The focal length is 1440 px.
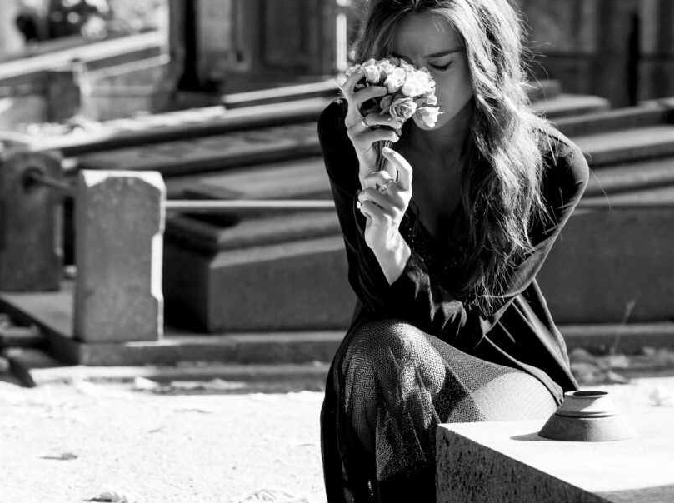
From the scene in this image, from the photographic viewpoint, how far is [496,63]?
12.7ft

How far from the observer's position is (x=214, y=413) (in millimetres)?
6401

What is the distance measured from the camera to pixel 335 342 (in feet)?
24.5

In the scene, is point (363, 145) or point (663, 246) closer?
point (363, 145)

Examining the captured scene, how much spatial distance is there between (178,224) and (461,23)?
4582 mm

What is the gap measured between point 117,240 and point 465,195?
353 cm

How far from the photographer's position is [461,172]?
395cm

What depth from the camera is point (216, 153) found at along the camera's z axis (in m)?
9.08

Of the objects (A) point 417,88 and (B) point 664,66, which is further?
(B) point 664,66

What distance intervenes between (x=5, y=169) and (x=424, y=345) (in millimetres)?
5341

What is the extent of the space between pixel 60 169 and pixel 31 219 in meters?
0.37

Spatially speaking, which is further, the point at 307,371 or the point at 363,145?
the point at 307,371

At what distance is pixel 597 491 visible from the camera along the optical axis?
2889 millimetres

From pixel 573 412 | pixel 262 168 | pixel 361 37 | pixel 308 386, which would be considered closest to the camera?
pixel 573 412

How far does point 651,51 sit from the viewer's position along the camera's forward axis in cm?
1203

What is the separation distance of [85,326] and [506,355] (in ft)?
12.2

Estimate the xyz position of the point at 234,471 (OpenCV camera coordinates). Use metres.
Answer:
(-0.38, 0.82, 5.33)

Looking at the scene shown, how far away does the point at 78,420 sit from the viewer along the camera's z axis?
20.1ft

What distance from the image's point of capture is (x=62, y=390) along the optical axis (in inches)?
269

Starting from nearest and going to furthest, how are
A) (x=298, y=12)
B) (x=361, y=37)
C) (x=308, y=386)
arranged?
(x=361, y=37)
(x=308, y=386)
(x=298, y=12)

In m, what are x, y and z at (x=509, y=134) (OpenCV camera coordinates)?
(0.46, -0.31, 3.85)

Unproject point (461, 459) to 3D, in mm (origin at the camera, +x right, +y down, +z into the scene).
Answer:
(293, 488, 3388)

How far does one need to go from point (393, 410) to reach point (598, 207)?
441 cm
